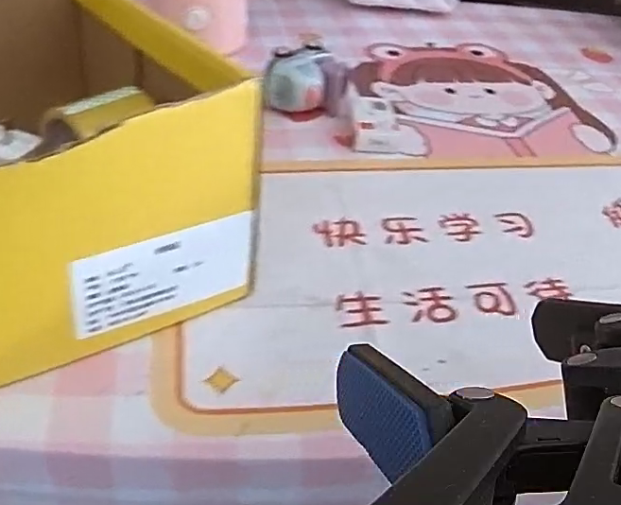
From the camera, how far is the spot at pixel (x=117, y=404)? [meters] About 0.29 m
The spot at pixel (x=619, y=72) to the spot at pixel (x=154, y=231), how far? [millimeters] About 546 mm
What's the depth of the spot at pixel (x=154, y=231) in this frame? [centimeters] About 29 cm
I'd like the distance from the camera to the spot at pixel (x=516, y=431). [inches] About 4 in
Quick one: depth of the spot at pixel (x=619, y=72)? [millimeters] About 645 mm
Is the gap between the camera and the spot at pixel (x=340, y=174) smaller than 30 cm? Nope
